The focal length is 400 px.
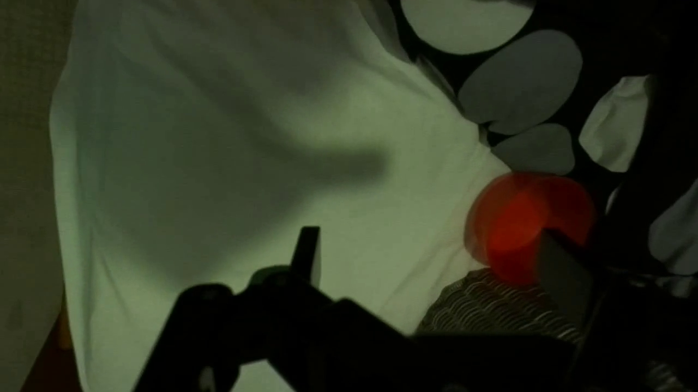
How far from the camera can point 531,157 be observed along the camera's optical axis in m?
0.391

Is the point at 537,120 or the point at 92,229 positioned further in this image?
the point at 537,120

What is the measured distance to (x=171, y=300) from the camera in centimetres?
35.4

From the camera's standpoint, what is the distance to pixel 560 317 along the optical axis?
35.7cm

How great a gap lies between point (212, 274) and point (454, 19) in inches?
11.23

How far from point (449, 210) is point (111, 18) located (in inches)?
12.99

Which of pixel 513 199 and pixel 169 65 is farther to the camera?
pixel 513 199

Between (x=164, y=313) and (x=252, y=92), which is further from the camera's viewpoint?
(x=164, y=313)

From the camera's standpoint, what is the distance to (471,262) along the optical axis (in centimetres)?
45.3

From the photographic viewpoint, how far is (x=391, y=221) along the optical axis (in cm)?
39.4

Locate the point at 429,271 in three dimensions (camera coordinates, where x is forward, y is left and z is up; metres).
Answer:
(0.437, -0.086, -0.082)

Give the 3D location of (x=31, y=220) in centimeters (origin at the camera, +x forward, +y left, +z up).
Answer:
(92.3, 73.4, -5.3)

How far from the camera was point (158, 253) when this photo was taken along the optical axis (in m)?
0.335

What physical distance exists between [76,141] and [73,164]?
0.018m

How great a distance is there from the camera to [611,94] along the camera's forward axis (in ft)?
1.275

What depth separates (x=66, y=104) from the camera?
0.983 feet

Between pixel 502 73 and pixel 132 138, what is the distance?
11.17 inches
